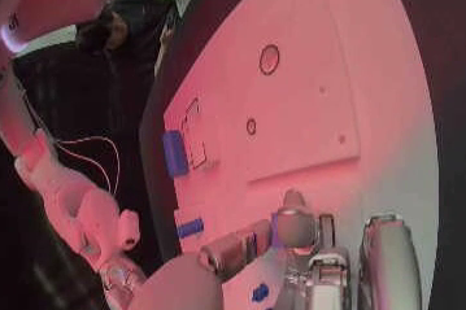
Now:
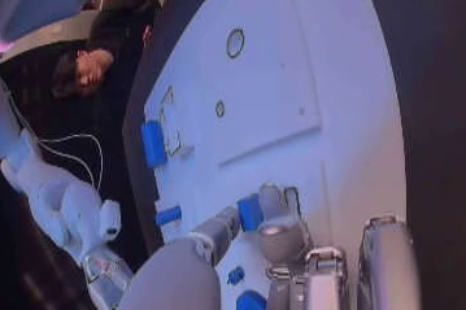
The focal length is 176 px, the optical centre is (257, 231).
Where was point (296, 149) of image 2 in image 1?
[333, 176]
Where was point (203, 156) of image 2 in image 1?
[230, 172]
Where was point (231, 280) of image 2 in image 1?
[256, 298]
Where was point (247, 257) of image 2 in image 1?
[271, 274]
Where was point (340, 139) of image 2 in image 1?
[379, 170]
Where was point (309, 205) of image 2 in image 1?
[344, 234]
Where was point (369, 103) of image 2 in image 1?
[408, 136]
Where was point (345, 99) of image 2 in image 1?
[385, 130]
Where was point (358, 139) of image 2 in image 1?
[396, 172]
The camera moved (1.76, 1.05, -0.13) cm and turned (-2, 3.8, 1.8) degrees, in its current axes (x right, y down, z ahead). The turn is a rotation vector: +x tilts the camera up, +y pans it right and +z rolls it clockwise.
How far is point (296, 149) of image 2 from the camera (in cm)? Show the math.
Match in image 1: (333, 176)
Lens distortion: too large to triangulate
Estimated depth ≈ 12.2 cm
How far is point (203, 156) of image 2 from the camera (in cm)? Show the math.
Match in image 1: (230, 172)
Lens distortion: too large to triangulate
Estimated depth ≈ 19.4 cm
